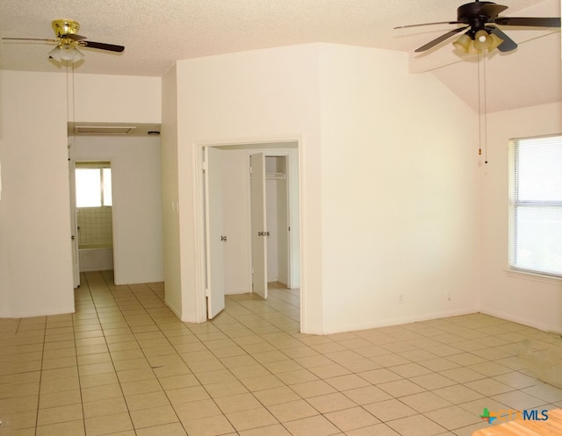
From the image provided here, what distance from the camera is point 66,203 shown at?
256 inches

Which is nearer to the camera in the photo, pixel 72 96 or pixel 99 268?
pixel 72 96

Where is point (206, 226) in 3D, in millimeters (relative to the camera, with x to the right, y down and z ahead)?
(-868, 103, 5969)

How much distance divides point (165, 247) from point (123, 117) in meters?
1.79

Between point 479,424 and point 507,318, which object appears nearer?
point 479,424

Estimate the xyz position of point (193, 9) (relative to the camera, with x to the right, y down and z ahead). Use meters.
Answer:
(-0.72, -1.72, 4.20)

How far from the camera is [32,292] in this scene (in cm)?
642

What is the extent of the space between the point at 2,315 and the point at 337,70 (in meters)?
5.00

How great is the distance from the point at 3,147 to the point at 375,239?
4630mm

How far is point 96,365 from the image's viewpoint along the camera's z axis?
184 inches

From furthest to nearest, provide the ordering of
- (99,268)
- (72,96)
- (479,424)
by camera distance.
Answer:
1. (99,268)
2. (72,96)
3. (479,424)

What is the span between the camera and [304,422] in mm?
3455

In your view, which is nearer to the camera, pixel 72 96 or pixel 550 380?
pixel 550 380

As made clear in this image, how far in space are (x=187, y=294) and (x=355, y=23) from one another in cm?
350

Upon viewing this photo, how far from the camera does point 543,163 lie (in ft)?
18.1

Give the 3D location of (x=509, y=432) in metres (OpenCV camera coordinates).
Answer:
(0.85, 0.79, 1.89)

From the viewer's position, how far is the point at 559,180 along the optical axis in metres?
5.36

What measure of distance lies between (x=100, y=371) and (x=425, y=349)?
303cm

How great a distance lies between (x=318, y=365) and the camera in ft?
14.9

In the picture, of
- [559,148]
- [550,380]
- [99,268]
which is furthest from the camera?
[99,268]

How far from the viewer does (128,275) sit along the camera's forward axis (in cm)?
865

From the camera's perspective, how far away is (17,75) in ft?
20.5

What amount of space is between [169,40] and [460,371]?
412 centimetres
